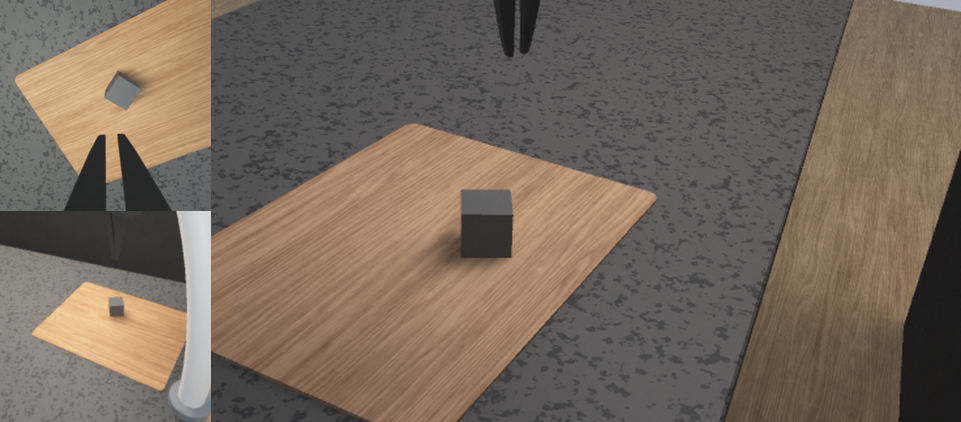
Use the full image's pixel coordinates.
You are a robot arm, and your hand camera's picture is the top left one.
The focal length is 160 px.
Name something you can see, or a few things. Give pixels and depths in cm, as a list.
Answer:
- cube (122, 90): 23.5 cm

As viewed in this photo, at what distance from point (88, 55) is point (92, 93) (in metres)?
0.065

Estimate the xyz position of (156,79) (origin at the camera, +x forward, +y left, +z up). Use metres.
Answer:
(0.267, -0.086, 0.045)

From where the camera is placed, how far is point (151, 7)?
22.8cm

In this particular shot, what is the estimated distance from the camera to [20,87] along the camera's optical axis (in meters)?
0.279

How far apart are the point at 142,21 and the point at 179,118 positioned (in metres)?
0.181

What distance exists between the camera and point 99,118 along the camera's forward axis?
11.75 inches

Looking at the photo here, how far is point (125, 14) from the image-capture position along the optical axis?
0.764 ft

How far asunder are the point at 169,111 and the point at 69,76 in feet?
0.618

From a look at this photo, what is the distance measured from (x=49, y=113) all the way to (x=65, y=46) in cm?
12.4

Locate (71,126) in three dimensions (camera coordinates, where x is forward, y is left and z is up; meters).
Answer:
(0.306, 0.063, -0.039)

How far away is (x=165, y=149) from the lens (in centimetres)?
32.1

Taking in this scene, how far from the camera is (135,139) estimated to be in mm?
314

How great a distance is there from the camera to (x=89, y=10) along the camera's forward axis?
0.762 feet

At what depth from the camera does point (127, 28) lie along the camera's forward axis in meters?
0.238
